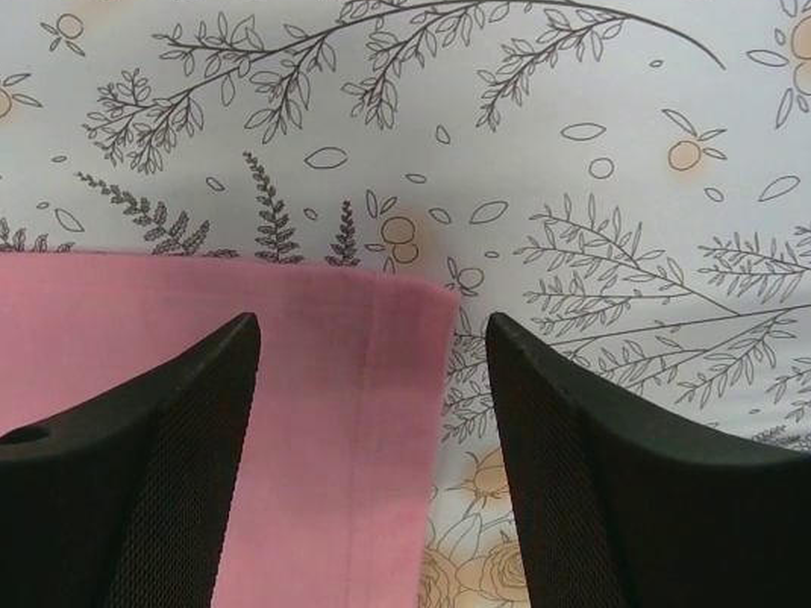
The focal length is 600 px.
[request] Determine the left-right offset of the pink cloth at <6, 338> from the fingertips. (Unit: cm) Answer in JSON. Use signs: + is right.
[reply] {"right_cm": -10}
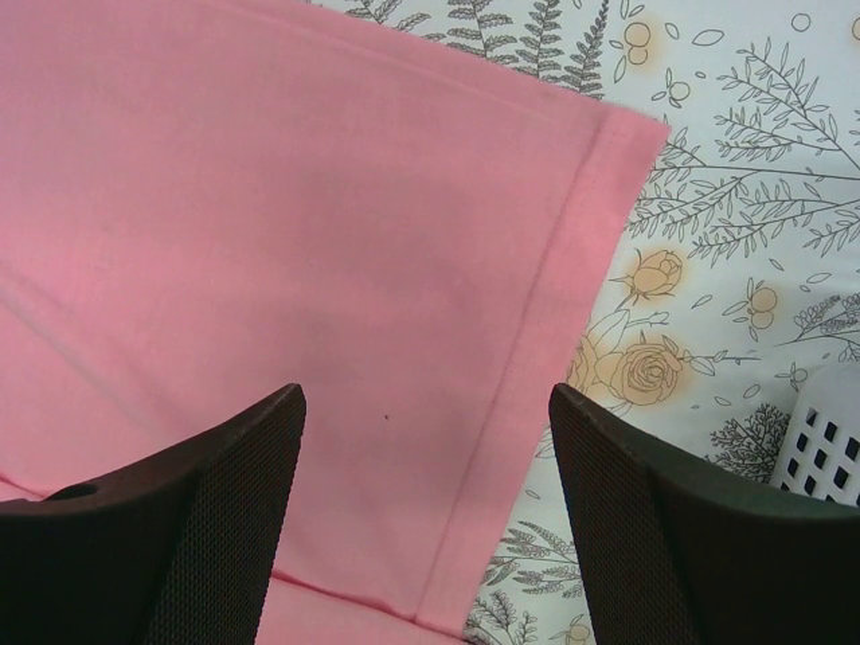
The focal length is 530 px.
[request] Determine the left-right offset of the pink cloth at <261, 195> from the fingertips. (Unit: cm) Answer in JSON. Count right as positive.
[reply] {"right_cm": -6}
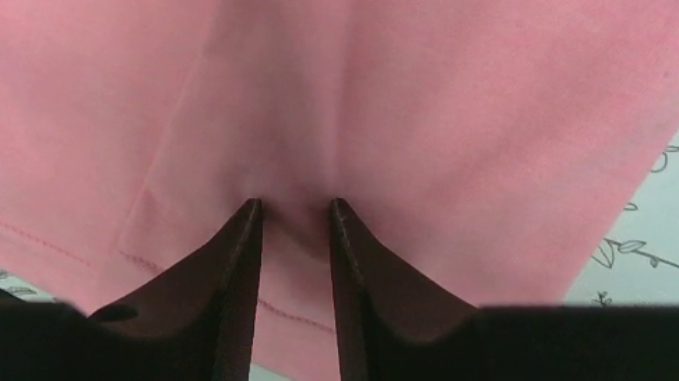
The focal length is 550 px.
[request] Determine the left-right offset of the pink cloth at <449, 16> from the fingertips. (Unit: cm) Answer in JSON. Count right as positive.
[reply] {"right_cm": 4}
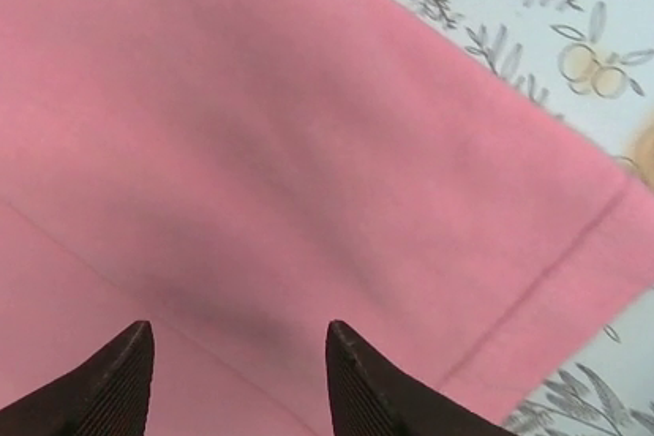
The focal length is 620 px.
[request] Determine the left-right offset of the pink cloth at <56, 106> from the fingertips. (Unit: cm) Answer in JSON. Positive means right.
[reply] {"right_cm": -5}
